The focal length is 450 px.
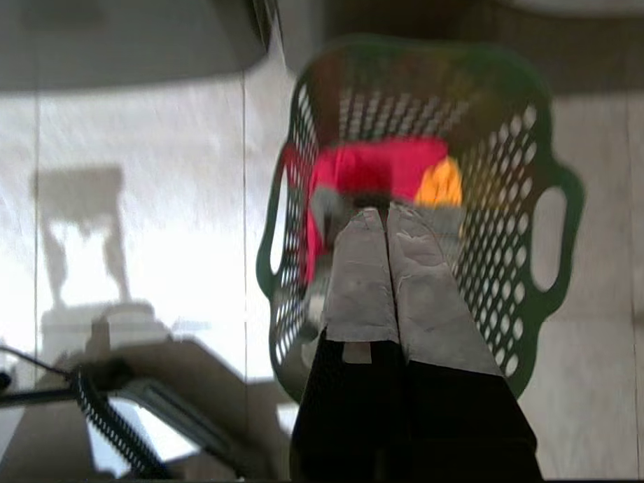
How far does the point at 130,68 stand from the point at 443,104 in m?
0.471

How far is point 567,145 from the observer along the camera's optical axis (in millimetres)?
763

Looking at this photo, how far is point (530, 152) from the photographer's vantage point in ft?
1.549

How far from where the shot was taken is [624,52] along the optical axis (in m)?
0.565

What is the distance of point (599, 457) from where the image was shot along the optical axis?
736mm

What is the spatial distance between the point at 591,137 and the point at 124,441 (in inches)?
33.01

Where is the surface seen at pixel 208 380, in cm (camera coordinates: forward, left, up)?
(74.8, 18.2, -22.6)

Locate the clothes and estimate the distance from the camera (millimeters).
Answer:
(388, 169), 637 millimeters

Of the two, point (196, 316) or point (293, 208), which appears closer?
point (293, 208)

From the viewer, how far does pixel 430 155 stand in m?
0.641

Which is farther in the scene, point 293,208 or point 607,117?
point 607,117

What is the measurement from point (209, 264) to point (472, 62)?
0.506m

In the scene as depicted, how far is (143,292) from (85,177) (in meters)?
0.212

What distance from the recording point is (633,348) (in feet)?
2.433

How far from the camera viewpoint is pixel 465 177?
25.63 inches

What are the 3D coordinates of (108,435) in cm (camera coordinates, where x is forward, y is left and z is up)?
(49.3, 22.6, -20.7)

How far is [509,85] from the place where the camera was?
18.24 inches

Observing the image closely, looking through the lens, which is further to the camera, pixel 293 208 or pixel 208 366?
pixel 208 366

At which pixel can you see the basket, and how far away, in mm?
(498, 252), 538 mm
